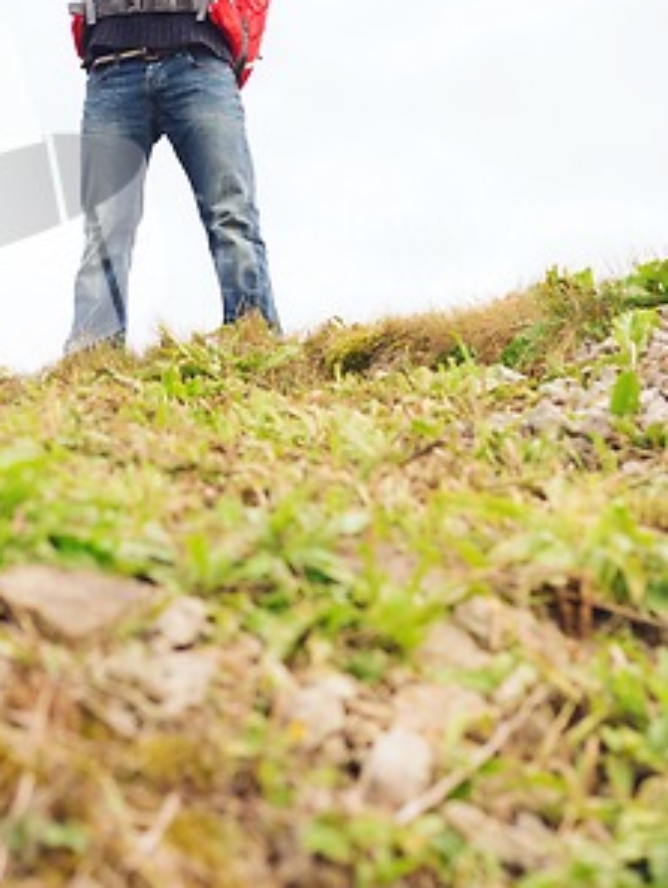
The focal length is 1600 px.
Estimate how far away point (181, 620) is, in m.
3.332
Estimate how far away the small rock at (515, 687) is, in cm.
346.1
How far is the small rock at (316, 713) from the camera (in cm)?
318.9
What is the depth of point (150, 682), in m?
3.150
